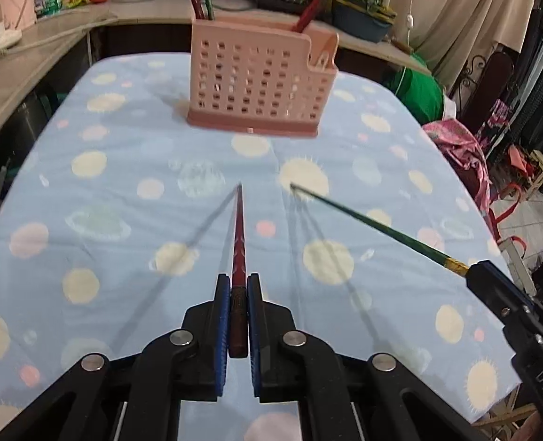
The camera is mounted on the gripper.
**Question:** Would you say point <301, 377> or point <126, 10> is farther from the camera? Answer in JSON.
**Answer:** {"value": "point <126, 10>"}

**Question:** Along the viewing direction, how far away is point <338, 263> (centimeters)? No need to be exact. Answer in JSON.
**Answer:** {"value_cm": 28}

**Question:** Depth-wise, point <413, 315> or point <342, 70>: which comes first? Answer in JSON.
**Answer:** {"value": "point <413, 315>"}

**Question:** How far back is point <373, 148> relative to point <146, 235>, as seen by the camera (centimeters)? No need to be exact. Answer in JSON.
**Answer:** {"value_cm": 17}

**Question:** What is the distance between point <373, 148> and point <301, 377>, measured point to point (centimeters)? No need to be exact. Answer in JSON.
**Answer:** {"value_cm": 41}

